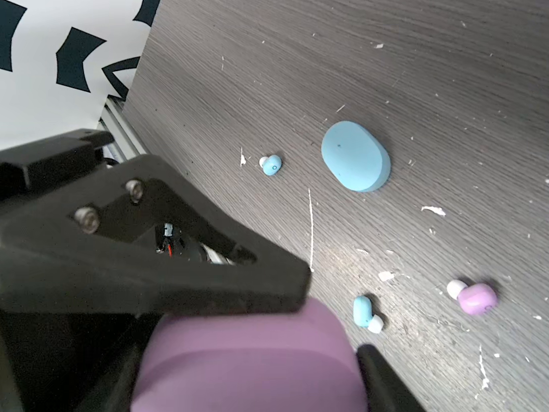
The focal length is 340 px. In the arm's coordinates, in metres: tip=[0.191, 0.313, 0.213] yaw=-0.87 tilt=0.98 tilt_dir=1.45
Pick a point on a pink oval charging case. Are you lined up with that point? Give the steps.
Pink oval charging case: at (246, 392)
Spot straight below the gripper: (255, 361)
Error right in the picture ≈ 0.011 m (as if seen from straight overhead; perspective puts the point's pixel left of the landing spot)
Error up in the picture ≈ -0.001 m
Picture right, in the arm's axes = (cos(yaw), sin(yaw)) = (cos(-0.87), sin(-0.87)) = (0.645, -0.764)
Picture up, in the arm's axes = (-sin(yaw), cos(yaw)) = (0.764, 0.645)
Move = error right × picture right + error up × picture up = 0.011 × (0.645, -0.764) + (-0.001) × (0.764, 0.645) = (0.006, -0.009) m
Goal = tip + move = (0.191, 0.313) + (0.006, -0.009) = (0.197, 0.304) m
Distance to move = √(0.006² + (-0.009)²) = 0.011 m
Lined up (within 0.02 m)? 0.011 < 0.02, so yes
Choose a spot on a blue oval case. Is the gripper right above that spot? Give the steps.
Blue oval case: at (355, 156)
Spot straight below the gripper: (255, 361)
Error right in the picture ≈ -0.058 m (as if seen from straight overhead; perspective puts the point's pixel right of the landing spot)
Error up in the picture ≈ 0.092 m
Picture right, in the arm's axes = (cos(yaw), sin(yaw)) = (cos(-0.87), sin(-0.87)) = (0.645, -0.764)
Picture up, in the arm's axes = (-sin(yaw), cos(yaw)) = (0.764, 0.645)
Move = error right × picture right + error up × picture up = -0.058 × (0.645, -0.764) + 0.092 × (0.764, 0.645) = (0.033, 0.104) m
Goal = tip + move = (0.191, 0.313) + (0.033, 0.104) = (0.224, 0.417) m
Distance to move = √(0.033² + 0.104²) = 0.109 m
Lined up (within 0.02 m)? 0.109 ≥ 0.02, so no
